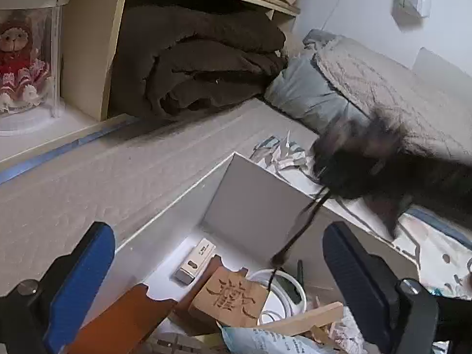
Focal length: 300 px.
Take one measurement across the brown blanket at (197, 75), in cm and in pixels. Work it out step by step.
Physical span ~ 19.1 cm
Edge pixels: (195, 114), (202, 12)
Span in the image = sqrt((202 - 195)**2 + (114 - 12)**2) = 102 px
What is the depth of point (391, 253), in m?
0.278
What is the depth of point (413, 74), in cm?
96.7
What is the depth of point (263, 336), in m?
0.205
